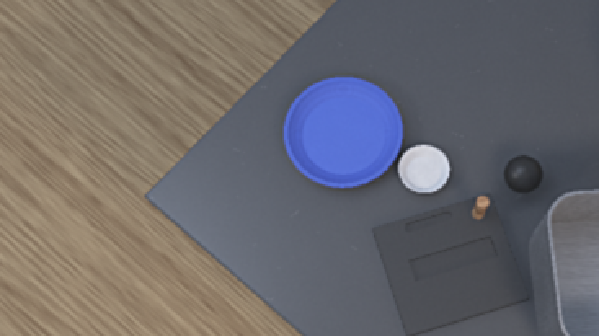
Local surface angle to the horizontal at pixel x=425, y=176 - 1 degree
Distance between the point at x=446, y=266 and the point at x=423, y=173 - 111 mm
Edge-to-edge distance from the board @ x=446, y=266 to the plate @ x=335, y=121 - 51 mm
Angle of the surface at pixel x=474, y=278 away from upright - 90 degrees
